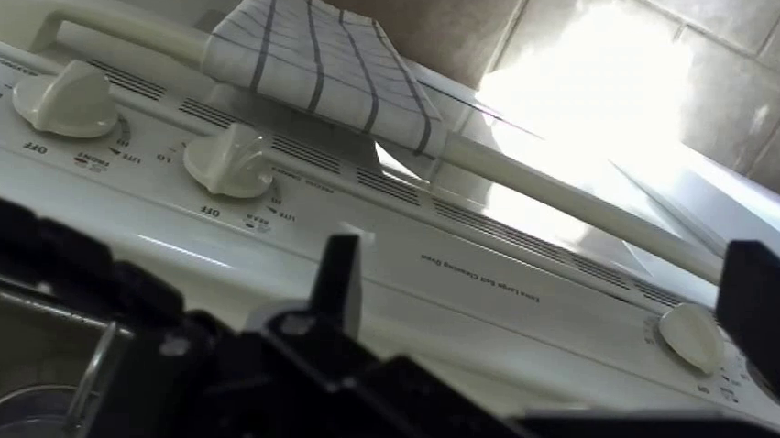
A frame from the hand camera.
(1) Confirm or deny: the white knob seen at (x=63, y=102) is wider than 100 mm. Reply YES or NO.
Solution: NO
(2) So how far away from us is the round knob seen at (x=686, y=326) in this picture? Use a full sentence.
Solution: The round knob seen at (x=686, y=326) appears at a camera distance of 470 mm.
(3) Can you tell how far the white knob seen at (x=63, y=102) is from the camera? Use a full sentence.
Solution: By my estimate, the white knob seen at (x=63, y=102) is 340 mm from the camera.
